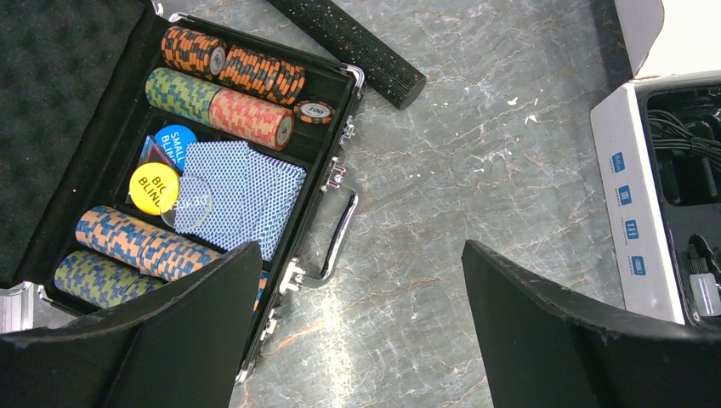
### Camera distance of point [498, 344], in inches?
Point [498, 344] sits about 4.4 in away.

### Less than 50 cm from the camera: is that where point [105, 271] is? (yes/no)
Yes

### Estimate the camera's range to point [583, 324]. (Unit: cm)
I'd say 7.0 cm.

